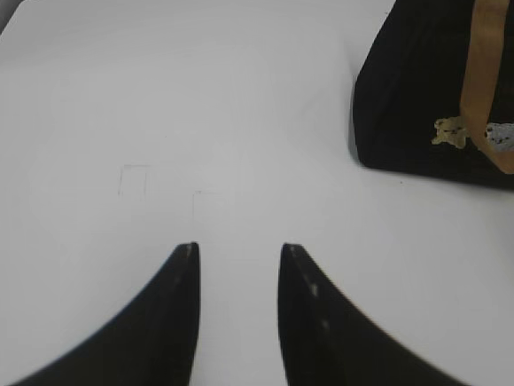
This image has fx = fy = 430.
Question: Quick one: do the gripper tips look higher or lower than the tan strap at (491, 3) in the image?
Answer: In the image, the gripper tips appear lower than the tan strap at (491, 3).

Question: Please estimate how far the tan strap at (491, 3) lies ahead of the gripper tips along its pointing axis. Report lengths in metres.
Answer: 0.223 m in the pointing direction.

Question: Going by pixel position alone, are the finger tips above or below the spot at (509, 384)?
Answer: In the image, the finger tips are above the spot at (509, 384).

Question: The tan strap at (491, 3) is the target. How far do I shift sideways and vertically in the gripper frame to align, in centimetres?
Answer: Go 17.6 cm right and 6.7 cm up.

